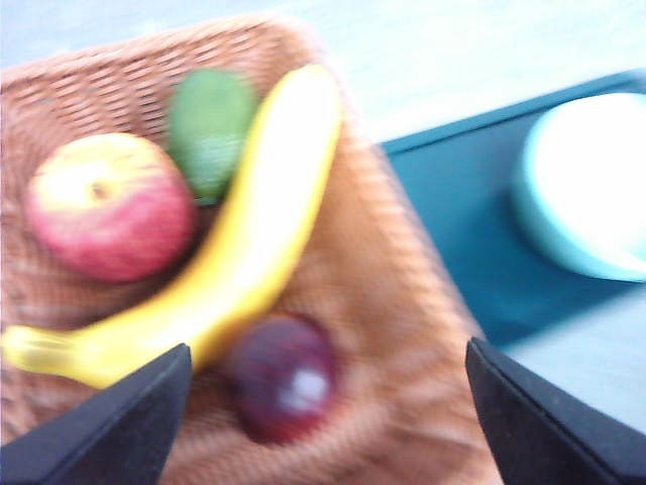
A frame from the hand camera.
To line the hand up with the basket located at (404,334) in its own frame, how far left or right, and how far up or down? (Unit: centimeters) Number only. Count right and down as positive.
(3.7, 5.5)
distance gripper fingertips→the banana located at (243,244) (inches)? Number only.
4.7
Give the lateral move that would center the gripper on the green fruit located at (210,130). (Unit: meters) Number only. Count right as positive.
-0.066
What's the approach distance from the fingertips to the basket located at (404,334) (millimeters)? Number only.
98
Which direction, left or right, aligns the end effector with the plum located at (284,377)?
left
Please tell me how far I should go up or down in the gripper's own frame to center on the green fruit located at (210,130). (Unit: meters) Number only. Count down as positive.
-0.041
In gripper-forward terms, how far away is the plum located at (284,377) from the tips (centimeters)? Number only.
5.5
